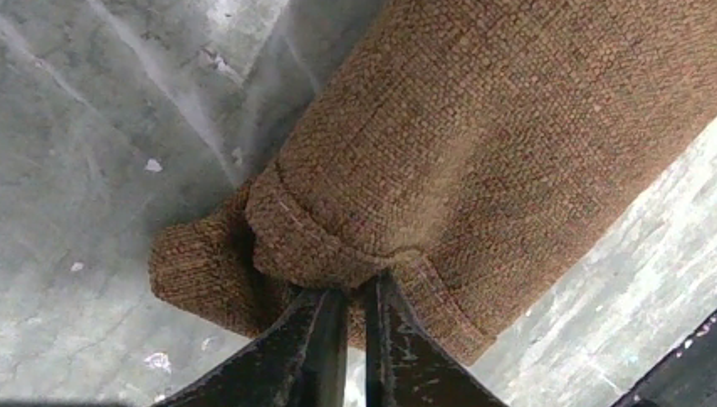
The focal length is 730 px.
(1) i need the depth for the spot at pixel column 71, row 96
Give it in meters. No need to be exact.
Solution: 0.11 meters
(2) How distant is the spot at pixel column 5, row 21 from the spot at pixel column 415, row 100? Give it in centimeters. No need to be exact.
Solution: 6 centimeters
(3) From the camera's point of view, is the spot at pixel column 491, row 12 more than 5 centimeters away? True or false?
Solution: True
